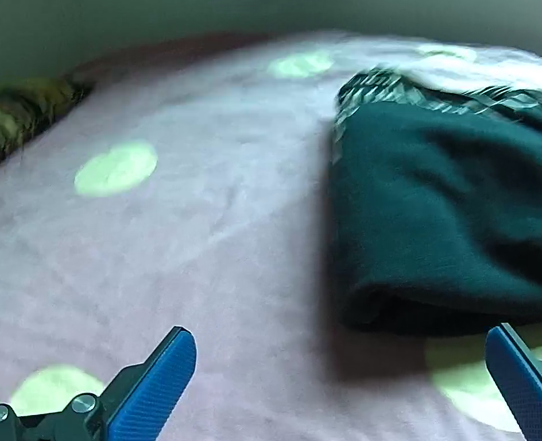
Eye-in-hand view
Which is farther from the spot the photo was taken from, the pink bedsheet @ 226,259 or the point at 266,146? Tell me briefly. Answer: The point at 266,146, by depth.
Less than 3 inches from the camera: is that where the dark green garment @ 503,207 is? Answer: no
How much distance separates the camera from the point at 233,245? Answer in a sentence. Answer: It's 9.5 inches away.
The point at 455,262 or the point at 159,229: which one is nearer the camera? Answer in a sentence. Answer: It looks like the point at 455,262 is nearer.
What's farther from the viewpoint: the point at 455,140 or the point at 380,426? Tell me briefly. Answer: The point at 455,140, I'd say.
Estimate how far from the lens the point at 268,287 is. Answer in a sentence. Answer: It's about 8.2 inches away.
